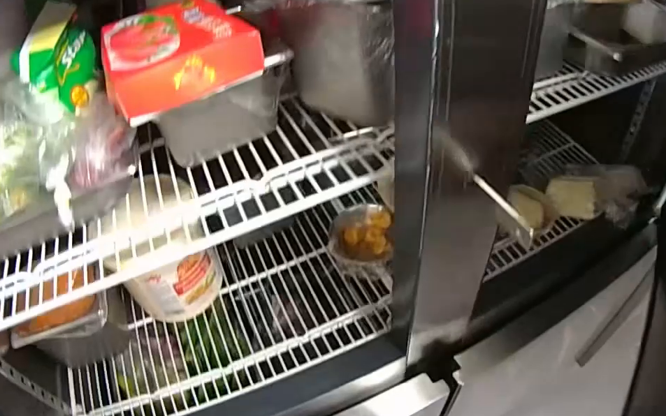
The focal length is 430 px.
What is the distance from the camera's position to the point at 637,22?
1.698 ft

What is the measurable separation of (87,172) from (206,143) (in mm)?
141

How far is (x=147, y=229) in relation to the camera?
1.247 feet

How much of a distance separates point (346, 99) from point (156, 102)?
0.19 metres

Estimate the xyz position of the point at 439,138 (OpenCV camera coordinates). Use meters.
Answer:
(0.078, -0.052, 0.309)

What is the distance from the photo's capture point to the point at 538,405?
122.1 cm

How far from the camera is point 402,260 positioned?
1.476 feet

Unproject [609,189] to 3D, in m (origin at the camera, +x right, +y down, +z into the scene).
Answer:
(0.519, -0.034, 0.689)

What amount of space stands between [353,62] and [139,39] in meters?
0.21

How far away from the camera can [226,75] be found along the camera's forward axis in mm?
331

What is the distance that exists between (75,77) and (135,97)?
195 mm

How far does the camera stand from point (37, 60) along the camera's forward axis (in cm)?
34.8

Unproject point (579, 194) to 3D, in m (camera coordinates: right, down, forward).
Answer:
(0.445, -0.023, 0.687)

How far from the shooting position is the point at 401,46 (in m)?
0.28

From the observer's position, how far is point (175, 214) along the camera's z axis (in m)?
0.39

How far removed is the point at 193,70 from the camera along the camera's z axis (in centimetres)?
31.1
